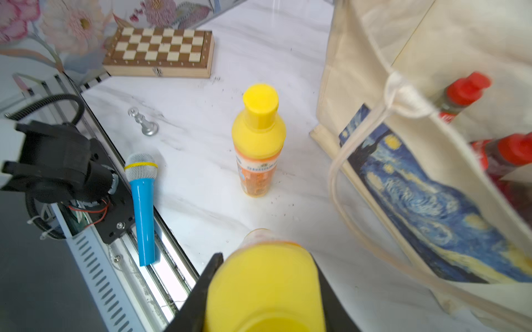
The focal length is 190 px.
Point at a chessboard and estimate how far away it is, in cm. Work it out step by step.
Pixel: (159, 51)
Edges: (107, 51), (212, 53)
Apparent span = √((212 - 107)² + (53 - 51)²) = 105 px
Real span ≈ 24.6 cm
Depth = focal length · real span / apparent span = 190 · 24.6 / 105 = 44.5 cm
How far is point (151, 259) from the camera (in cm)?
29.9
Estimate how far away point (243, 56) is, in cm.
48.6
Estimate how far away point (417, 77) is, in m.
0.273
